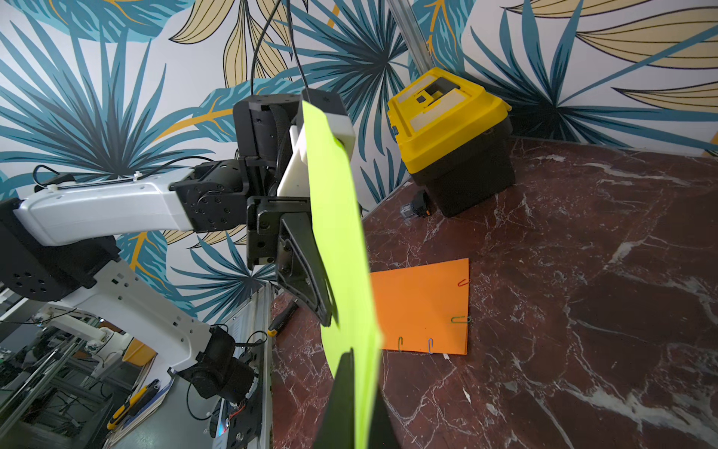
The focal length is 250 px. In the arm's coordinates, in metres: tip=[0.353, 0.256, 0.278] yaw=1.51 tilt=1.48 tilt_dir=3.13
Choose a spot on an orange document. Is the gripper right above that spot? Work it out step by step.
Orange document: pixel (420, 295)
Where the gripper would land: below the picture
Error right in the picture ≈ -0.027 m
Error up in the picture ≈ 0.246 m
Picture right, in the arm's axes = (cos(yaw), sin(yaw)) = (cos(1.51), sin(1.51)) = (0.061, 0.998)
Picture up, in the arm's axes = (-sin(yaw), cos(yaw)) = (-0.998, 0.061)
Move = error right * picture right + error up * picture up = -0.027 * (0.061, 0.998) + 0.246 * (-0.998, 0.061) = (-0.247, -0.012) m
Goal = tip + move = (0.353, 0.256) + (-0.247, -0.012) = (0.106, 0.244) m
Length of the move = sqrt((-0.247)^2 + (-0.012)^2) = 0.247 m
Lined up (within 0.02 m)? 0.247 >= 0.02, so no
